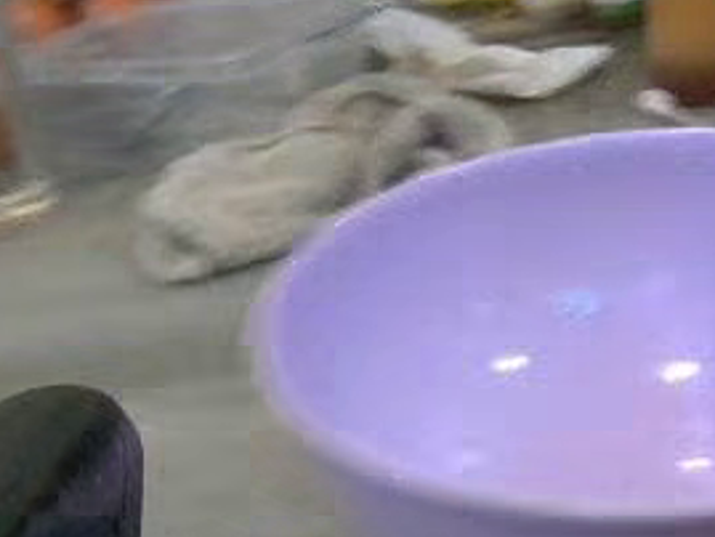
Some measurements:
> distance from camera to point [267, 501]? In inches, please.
9.9 in
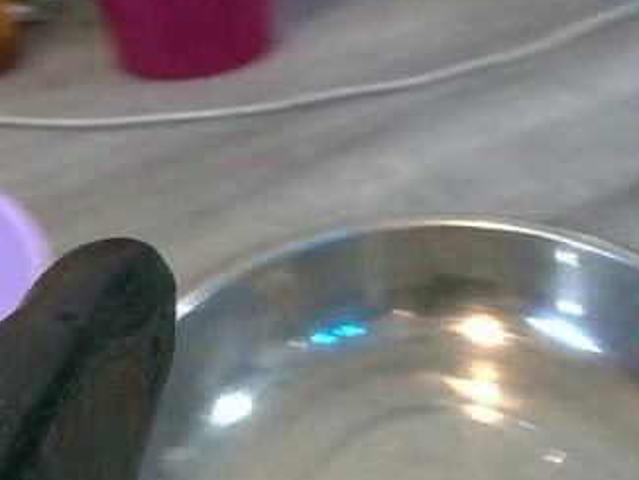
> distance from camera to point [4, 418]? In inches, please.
2.5 in
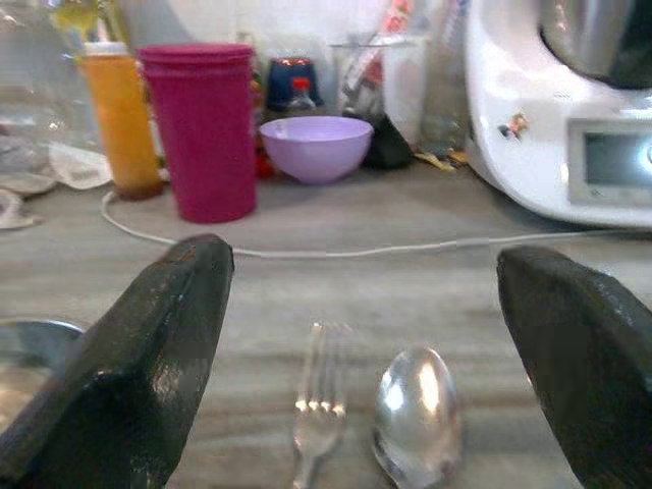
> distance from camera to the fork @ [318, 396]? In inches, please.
8.5 in
